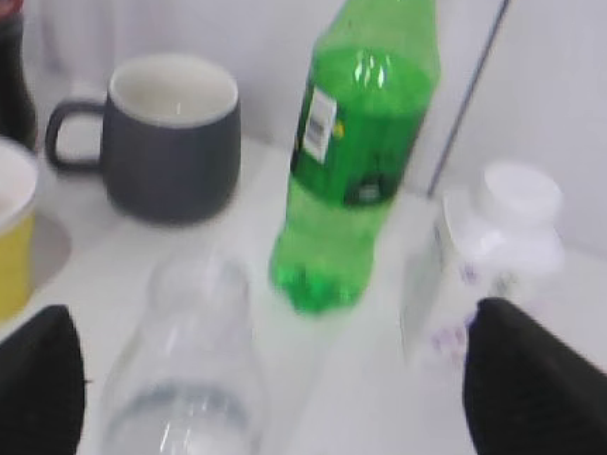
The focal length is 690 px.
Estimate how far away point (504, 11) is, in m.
0.424
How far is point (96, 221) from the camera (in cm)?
43.7
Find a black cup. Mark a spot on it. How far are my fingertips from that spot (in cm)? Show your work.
Where the fingertips would meet: pixel (279, 357), depth ≈ 12.1 cm
Black cup: pixel (168, 161), depth ≈ 40.3 cm
Forward = object depth − fingertip depth = 40.3 − 12.1 = 28.2 cm
Right of the fingertips ≈ -6.8 cm
Down from the fingertips ≈ -5.5 cm
Distance = √(forward² + right² + down²) = √(28.2² + (-6.8)² + (-5.5)²) = 29.5 cm
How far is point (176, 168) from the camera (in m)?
0.407
